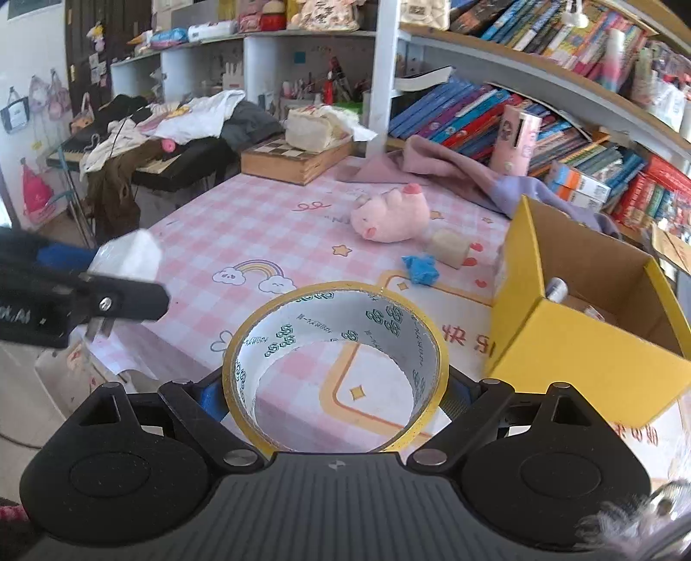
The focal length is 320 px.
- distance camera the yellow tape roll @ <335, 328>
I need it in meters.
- 0.146 m
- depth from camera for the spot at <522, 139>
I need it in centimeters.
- 51.9 cm
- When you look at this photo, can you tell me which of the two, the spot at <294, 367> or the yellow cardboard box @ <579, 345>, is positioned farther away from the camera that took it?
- the spot at <294, 367>
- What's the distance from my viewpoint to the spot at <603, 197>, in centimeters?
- 52.0 cm
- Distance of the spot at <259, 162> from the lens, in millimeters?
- 577 mm
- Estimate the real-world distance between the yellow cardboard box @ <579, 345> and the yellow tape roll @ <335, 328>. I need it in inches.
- 8.4 in
